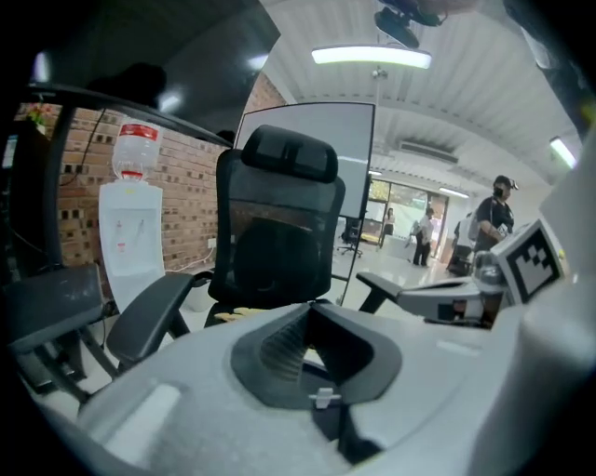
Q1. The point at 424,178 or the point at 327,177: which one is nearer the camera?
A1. Of the two, the point at 424,178 and the point at 327,177, the one nearest the camera is the point at 327,177.

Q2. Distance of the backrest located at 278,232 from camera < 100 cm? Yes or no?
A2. yes

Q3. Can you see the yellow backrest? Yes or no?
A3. no

